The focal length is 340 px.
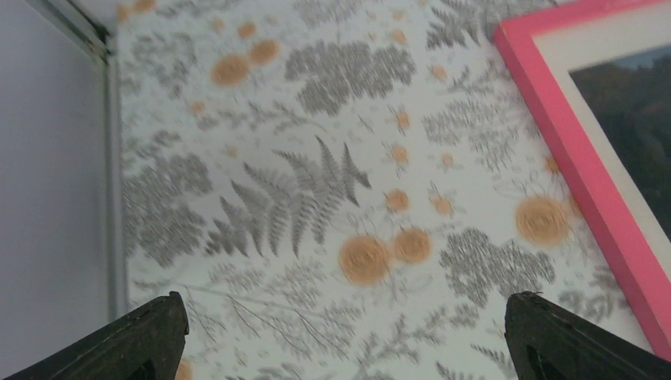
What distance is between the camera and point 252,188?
1.020ft

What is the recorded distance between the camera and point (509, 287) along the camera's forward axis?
0.855 feet

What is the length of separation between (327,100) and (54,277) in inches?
10.94

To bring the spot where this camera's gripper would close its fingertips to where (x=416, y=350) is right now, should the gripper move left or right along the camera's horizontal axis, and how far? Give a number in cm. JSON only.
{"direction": "right", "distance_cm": 5.7}

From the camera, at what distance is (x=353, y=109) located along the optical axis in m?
0.33

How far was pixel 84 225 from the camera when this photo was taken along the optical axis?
0.32m

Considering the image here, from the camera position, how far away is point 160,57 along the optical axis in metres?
0.38

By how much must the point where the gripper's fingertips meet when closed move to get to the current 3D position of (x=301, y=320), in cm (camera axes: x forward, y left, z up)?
(17.4, 2.9, -6.9)

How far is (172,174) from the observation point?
32.4cm

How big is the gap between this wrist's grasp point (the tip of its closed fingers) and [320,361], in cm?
19.0

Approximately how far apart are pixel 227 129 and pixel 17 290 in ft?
0.66

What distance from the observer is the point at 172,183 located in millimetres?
322

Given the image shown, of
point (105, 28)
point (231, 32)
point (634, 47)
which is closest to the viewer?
point (634, 47)

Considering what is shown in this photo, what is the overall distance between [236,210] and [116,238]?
0.398 feet

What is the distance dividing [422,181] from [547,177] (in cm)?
10.3

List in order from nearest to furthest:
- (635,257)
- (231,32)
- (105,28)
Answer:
(635,257)
(231,32)
(105,28)

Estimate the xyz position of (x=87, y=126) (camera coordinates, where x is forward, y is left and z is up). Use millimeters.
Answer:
(375, 276, 69)

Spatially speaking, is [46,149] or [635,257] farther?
[46,149]

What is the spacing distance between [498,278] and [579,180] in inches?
3.93

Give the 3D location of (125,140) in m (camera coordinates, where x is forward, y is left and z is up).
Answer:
(0.343, 0.214, 0.049)

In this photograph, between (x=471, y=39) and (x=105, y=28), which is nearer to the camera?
(x=471, y=39)

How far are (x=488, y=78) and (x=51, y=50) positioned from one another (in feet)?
1.47

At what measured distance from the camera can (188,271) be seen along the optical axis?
0.958 ft

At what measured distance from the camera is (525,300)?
0.08m

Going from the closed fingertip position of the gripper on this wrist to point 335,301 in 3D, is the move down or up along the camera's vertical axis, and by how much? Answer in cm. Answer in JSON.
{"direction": "down", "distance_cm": 5.4}

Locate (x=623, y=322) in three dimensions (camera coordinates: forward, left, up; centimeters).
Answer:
(24.4, -20.7, -9.6)

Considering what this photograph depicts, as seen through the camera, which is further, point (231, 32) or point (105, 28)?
point (105, 28)
